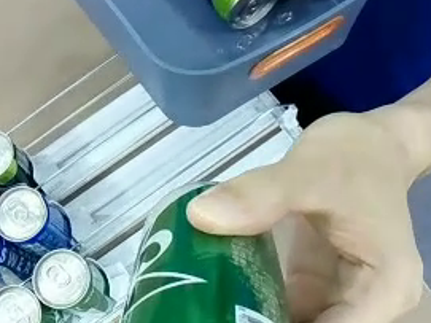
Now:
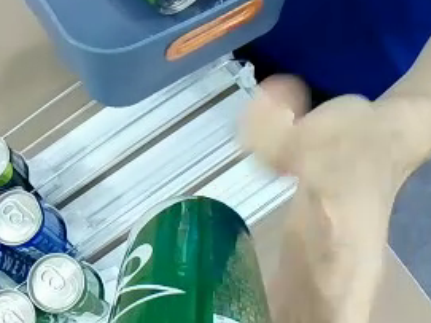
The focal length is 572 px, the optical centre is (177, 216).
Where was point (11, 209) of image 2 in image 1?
[16, 205]
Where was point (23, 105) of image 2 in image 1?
[26, 102]
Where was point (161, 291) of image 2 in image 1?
[181, 280]
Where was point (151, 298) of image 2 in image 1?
[170, 287]
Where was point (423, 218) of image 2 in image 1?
[425, 214]
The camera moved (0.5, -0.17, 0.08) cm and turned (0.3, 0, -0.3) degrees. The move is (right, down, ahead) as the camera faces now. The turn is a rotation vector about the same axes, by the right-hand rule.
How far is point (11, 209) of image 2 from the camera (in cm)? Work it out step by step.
Match in image 1: (16, 205)
Lens distortion: small
With the camera's turn undone = (16, 205) rotated by (-0.3, 0, 0.3) degrees = (16, 207)
Disparity in x = 16 - 11 = 5 px, too small to triangulate
Depth: about 50.5 cm
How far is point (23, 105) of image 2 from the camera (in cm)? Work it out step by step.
Match in image 1: (26, 102)
Lens distortion: too large to triangulate
Depth: about 69.0 cm
